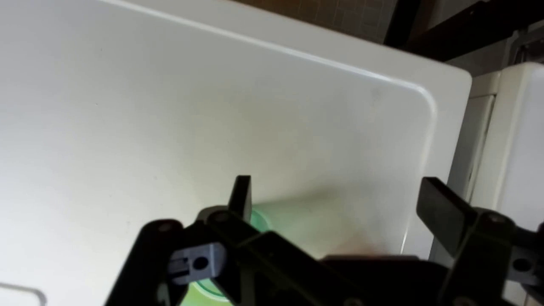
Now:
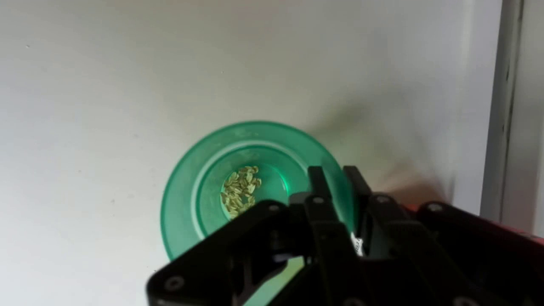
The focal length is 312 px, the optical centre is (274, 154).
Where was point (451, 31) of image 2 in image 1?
[415, 139]
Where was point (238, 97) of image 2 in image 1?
[235, 165]
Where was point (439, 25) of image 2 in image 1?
[405, 133]
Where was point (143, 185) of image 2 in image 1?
[152, 218]
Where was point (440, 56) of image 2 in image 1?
[403, 157]
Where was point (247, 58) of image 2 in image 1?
[248, 137]
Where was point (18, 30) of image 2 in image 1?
[91, 96]
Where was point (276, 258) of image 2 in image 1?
on the gripper
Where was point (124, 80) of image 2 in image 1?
[155, 140]
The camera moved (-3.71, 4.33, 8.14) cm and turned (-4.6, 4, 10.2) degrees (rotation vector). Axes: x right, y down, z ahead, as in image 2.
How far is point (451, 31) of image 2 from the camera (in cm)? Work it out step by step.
Same point in image 1: (415, 139)
Lens distortion: small
Corrected for the turn = (415, 139) rotated by (4.6, -4, -10.2) degrees = (384, 92)
Disparity in x = 384 - 451 = -67 px
Pixels from centre = 384 - 274 = 110 px
Depth = (focal length * move right - pixels from centre * move ahead) / disparity = (312 * (-3.71) - 110 * 8.14) / (-67) = (-1157.52 - 895.4) / (-67) = -2052.92 / (-67) = 30.6 cm
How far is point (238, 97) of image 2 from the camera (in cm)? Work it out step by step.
Same point in image 1: (235, 165)
Lens distortion: small
Corrected for the turn = (235, 165) rotated by (4.6, -4, -10.2) degrees = (213, 149)
Disparity in y = 149 - 97 = 52 px
Pixels from centre = 149 - 154 = -5 px
Depth = (focal length * move down - pixels from centre * move ahead) / disparity = (312 * 4.33 - (-5) * 8.14) / 52 = (1350.96 - (-40.7)) / 52 = 1391.66 / 52 = 26.8 cm
